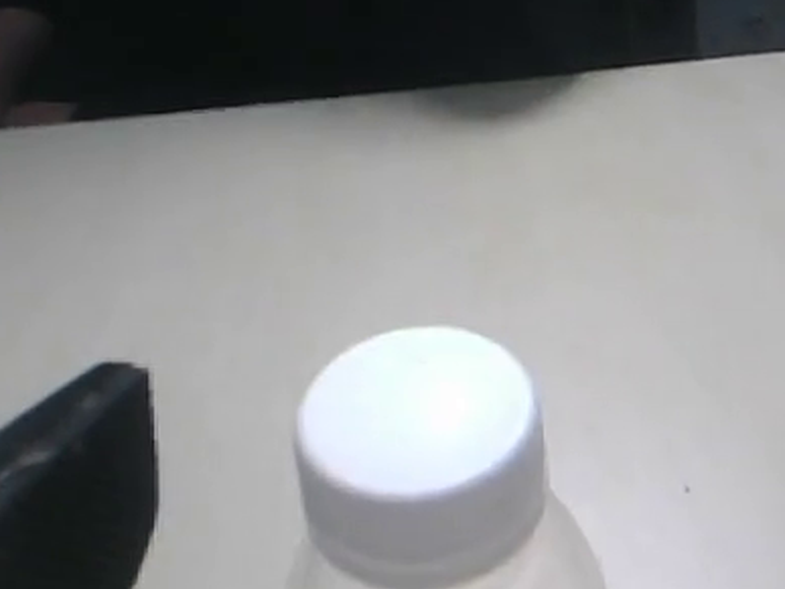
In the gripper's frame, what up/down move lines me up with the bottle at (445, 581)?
down: 4.4 centimetres
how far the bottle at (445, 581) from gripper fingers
~5.1 centimetres
